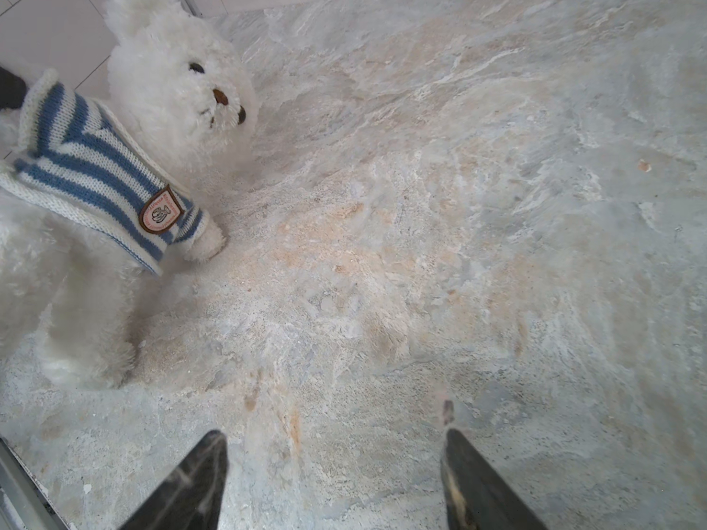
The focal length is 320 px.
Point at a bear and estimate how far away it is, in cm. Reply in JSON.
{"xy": [177, 90], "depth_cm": 26.2}
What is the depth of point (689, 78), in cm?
26.6
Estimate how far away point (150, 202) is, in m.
0.26
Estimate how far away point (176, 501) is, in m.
0.07
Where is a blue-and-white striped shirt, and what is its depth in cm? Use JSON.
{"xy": [92, 164], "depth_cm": 22.8}
